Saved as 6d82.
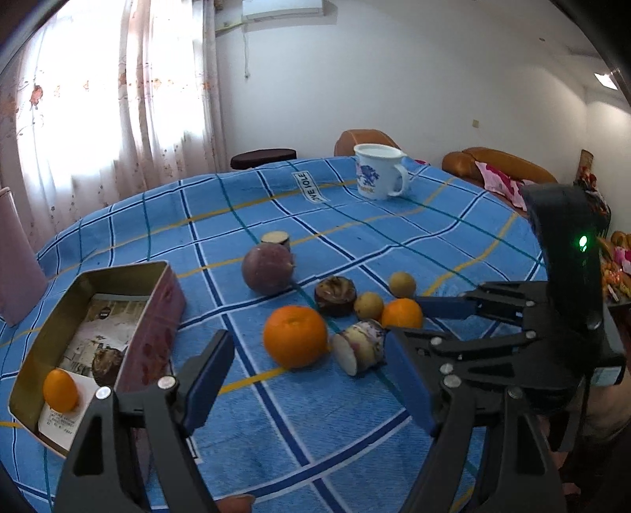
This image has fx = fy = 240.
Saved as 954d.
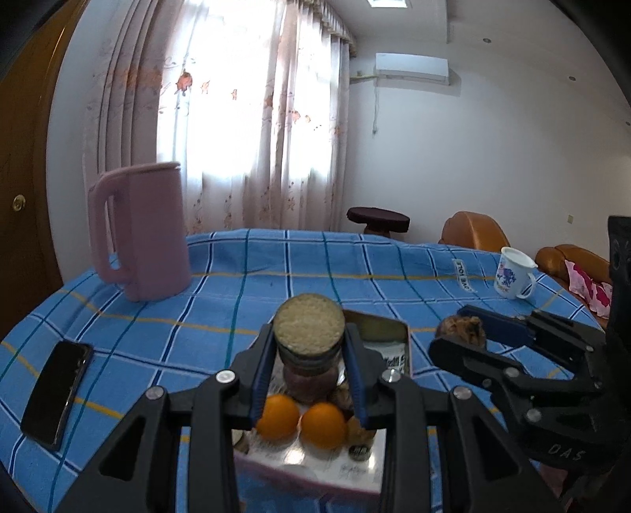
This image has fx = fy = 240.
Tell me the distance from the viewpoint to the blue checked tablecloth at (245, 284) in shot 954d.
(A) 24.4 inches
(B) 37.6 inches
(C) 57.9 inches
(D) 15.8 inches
D
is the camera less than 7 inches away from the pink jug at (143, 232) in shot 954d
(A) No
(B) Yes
A
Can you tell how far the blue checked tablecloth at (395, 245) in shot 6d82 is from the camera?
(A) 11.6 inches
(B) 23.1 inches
A
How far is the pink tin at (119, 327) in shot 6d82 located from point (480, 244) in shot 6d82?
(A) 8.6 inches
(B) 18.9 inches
B
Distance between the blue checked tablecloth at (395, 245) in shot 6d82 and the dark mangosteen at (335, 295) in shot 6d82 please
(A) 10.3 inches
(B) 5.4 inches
B
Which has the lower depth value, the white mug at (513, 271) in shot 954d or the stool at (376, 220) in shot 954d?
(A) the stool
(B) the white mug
B
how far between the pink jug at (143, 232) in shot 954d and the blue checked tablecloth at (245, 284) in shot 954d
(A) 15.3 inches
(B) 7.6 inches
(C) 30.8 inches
B
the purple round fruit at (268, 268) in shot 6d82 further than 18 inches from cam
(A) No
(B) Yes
A
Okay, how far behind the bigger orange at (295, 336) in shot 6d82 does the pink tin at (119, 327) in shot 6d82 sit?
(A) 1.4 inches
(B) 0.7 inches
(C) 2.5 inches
A
